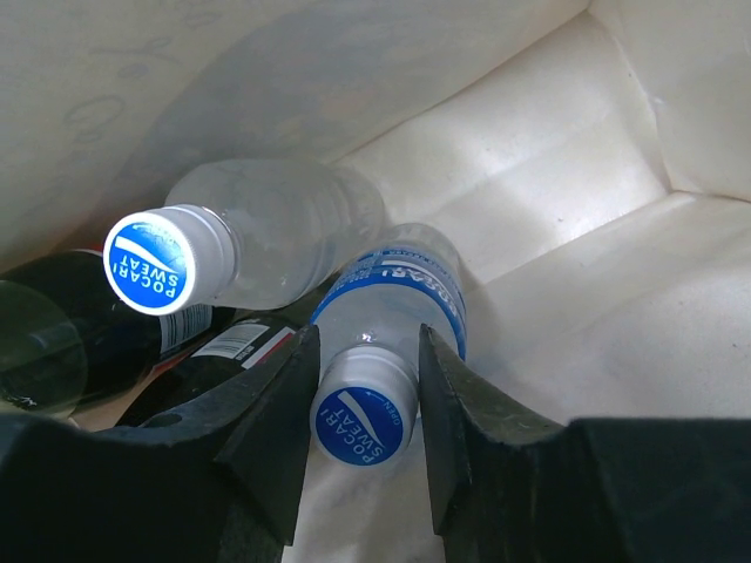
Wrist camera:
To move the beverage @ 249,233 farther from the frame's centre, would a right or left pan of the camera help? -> right
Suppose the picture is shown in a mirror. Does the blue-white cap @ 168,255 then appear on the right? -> yes
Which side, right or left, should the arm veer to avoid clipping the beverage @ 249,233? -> right
